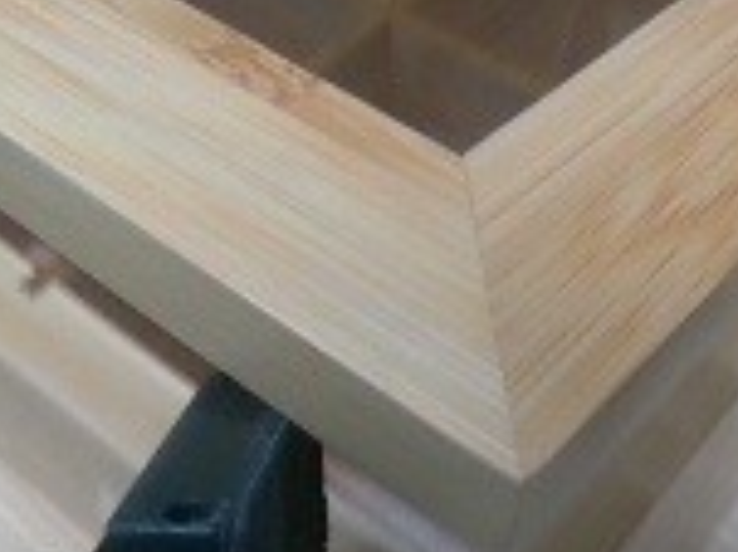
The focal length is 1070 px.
Q1. Estimate how far from the lens the point at (56, 446) is.
A1. 15.6 cm

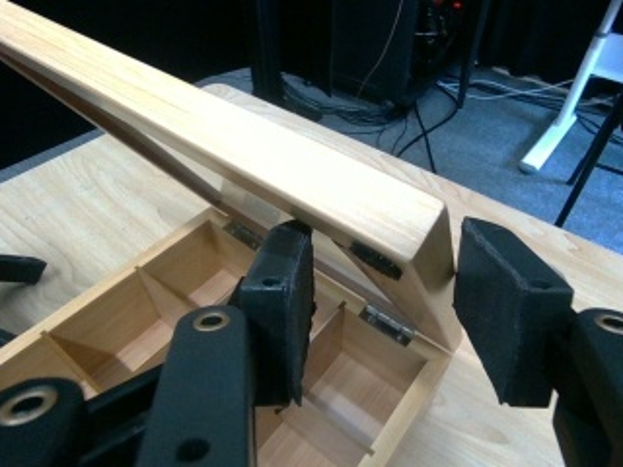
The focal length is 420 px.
Q2. Estimate how far from the lens the point at (476, 127) is.
A2. 165.9 cm

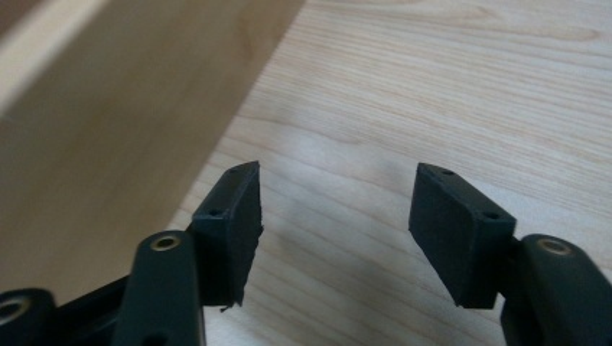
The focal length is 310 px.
Q3. Estimate how far from the lens the point at (153, 227) is.
A3. 11.7 cm

